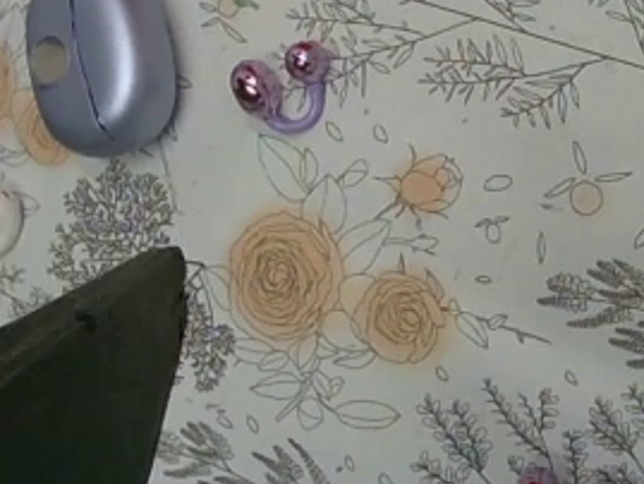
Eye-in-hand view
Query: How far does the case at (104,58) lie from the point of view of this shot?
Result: Around 29.6 centimeters.
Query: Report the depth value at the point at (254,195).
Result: Around 30.1 centimeters.
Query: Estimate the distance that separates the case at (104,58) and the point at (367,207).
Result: Around 9.3 centimeters.
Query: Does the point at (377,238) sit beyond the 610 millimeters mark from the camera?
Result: No.
